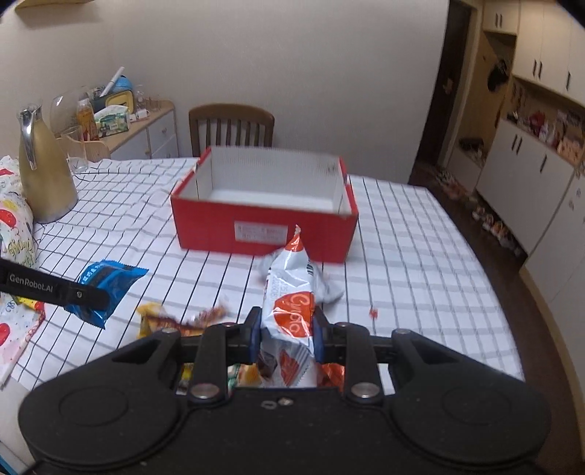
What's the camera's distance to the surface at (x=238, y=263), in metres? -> Around 0.435 metres.
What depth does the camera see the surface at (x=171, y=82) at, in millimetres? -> 1067 millimetres, roughly.
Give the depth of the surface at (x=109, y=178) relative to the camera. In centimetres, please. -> The surface at (x=109, y=178) sits about 62.3 centimetres away.
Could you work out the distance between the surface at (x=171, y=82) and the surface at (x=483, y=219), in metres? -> About 2.617 metres, straight-line.
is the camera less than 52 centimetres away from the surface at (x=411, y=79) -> no
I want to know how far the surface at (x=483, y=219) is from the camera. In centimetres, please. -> The depth is 202.0 centimetres.
